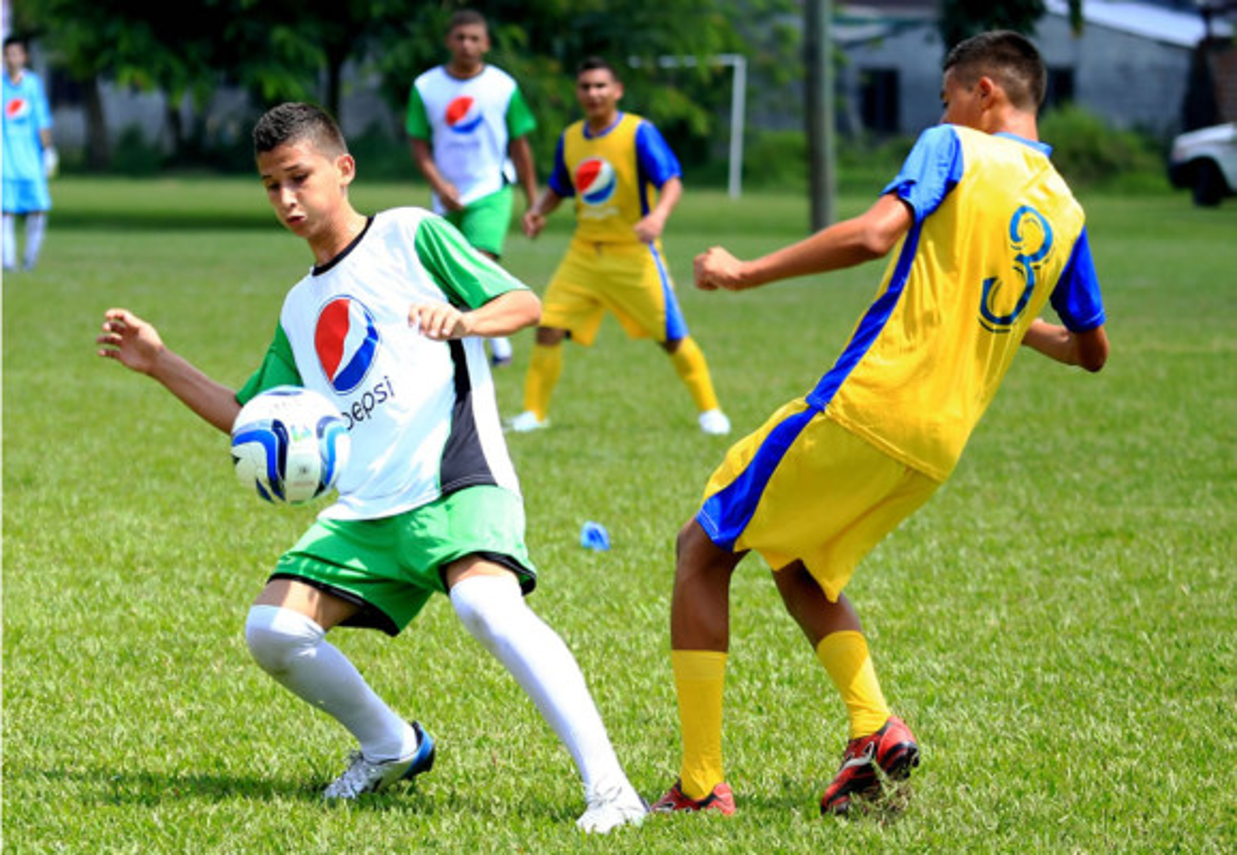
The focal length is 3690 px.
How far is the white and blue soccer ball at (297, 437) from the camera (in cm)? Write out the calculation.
Edge pixels: (230, 445), (349, 445)
Actual size ≈ 25.5 cm
Size in pixels = 349 - 230 = 119 px
Depth = focal length · actual size / size in pixels = 3690 · 25.5 / 119 = 790.7 cm
